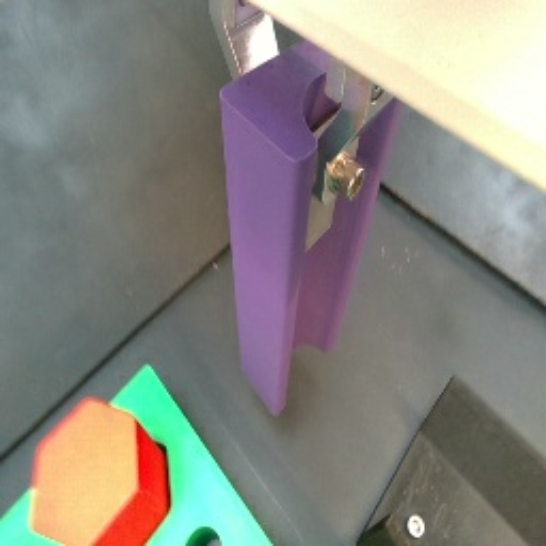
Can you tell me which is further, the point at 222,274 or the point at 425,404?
the point at 222,274

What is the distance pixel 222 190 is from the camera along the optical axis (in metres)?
0.324

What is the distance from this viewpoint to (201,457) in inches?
7.89

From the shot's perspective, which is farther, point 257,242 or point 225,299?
point 225,299

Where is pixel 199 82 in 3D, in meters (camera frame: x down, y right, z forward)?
(-0.134, -0.062, 0.307)

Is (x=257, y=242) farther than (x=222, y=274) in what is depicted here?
No

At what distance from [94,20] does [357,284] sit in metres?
0.277

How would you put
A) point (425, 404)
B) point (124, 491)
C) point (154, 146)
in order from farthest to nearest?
point (154, 146)
point (425, 404)
point (124, 491)

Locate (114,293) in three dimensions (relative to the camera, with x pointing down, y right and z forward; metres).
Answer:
(0.011, -0.128, 0.278)

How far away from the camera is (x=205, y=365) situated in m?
0.281

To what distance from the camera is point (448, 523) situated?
0.218 metres

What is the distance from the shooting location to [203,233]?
31.6 centimetres

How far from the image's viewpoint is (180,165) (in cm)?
30.2

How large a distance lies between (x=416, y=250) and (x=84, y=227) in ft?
0.990

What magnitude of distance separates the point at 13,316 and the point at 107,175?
10.5cm

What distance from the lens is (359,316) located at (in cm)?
29.8

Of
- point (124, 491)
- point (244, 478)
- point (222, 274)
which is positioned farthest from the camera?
point (222, 274)

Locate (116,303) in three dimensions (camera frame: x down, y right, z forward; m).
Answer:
(0.018, -0.126, 0.280)

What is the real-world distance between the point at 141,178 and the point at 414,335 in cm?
25.7

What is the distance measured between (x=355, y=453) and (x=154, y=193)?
22.9cm

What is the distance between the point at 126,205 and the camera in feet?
0.921

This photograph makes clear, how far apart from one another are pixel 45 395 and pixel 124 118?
178 mm

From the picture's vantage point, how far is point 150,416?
212 mm
